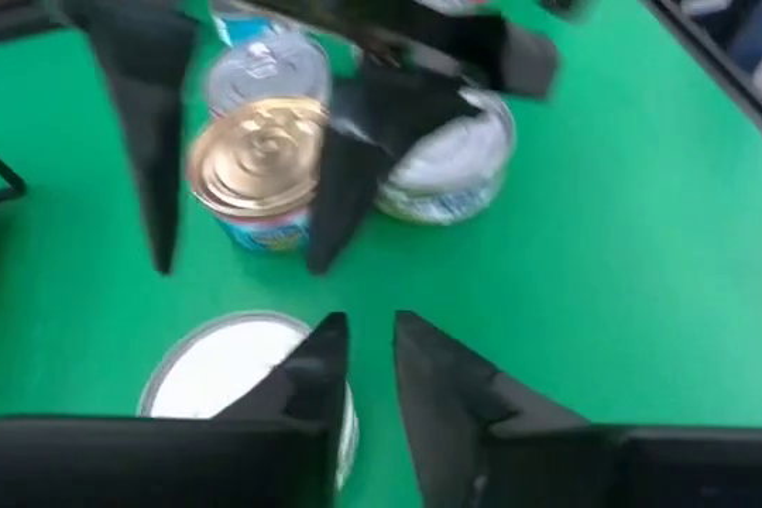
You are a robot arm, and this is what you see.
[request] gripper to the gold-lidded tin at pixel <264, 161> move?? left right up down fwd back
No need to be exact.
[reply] 2 in to the left, 1 in up, 6 in forward
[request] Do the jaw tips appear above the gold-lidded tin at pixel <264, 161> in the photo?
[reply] no
